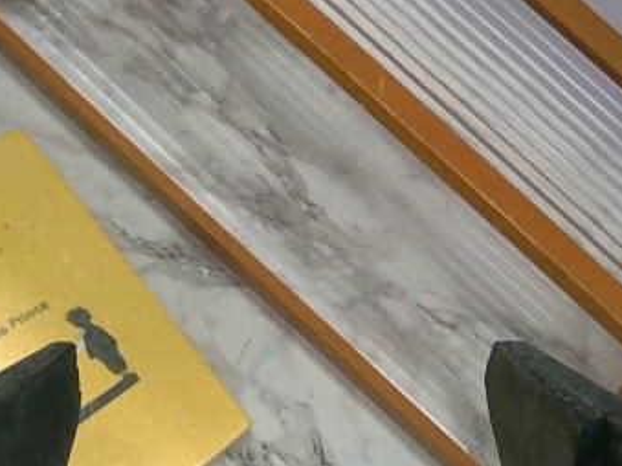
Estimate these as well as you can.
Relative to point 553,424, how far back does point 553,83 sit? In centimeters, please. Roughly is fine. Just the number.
46
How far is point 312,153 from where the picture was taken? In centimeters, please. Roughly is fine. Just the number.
48
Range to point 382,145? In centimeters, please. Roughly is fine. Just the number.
50
